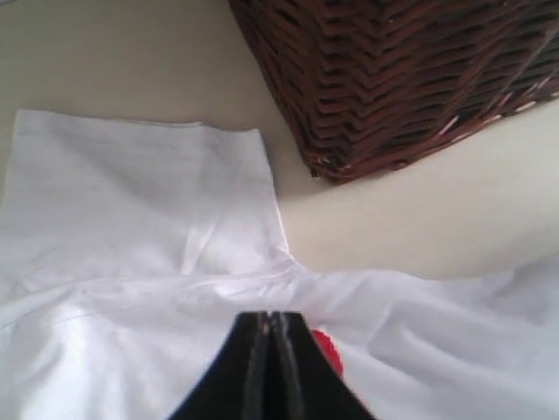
[request] Give me the range from the camera to the spot at pixel column 539, row 410. Reply in plain English.
[reply] I'd estimate 288 mm.
[request] What's the distance from my viewpoint to the spot at pixel column 6, row 166? Reply in plain English.
[reply] About 378 mm from the camera.
[request] Distance, the spot at pixel column 539, row 410 to the spot at pixel column 317, row 242? Reply in plain English.
[reply] Close to 142 mm.
[request] Now find how far the spot at pixel column 339, row 42 is from the spot at pixel column 6, row 166. Reply in plain English.
[reply] Best guess: 254 mm.
[request] Kindly provide the distance between the spot at pixel column 336, row 288 and the spot at pixel column 102, row 144. Reply in plain English.
[reply] Roughly 183 mm.
[request] Which is closest to the camera between the spot at pixel column 339, row 42 and the spot at pixel column 302, row 277? Reply in plain English.
[reply] The spot at pixel column 339, row 42, I think.
